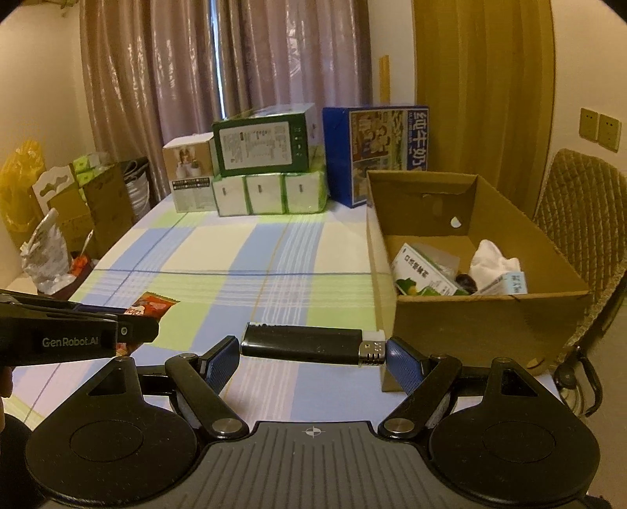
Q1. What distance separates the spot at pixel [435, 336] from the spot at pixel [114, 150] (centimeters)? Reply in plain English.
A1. The distance separating the spot at pixel [435, 336] and the spot at pixel [114, 150] is roughly 218 centimeters.

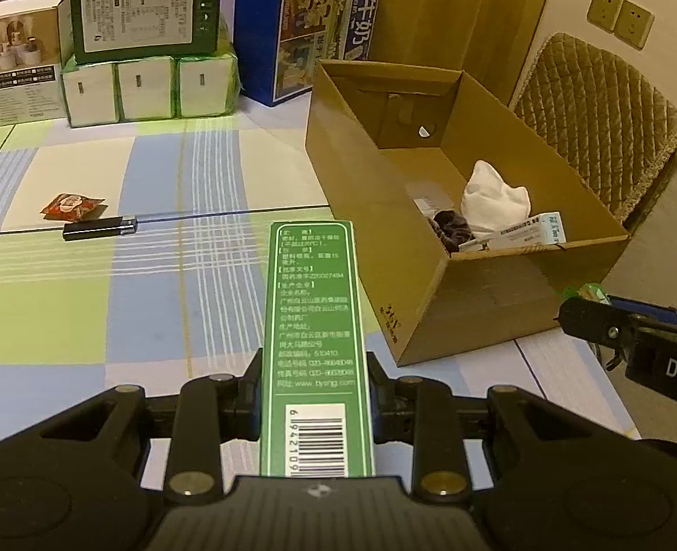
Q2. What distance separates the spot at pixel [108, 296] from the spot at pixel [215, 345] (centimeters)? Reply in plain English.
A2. The distance separating the spot at pixel [108, 296] and the spot at pixel [215, 345] is roughly 11 centimeters.

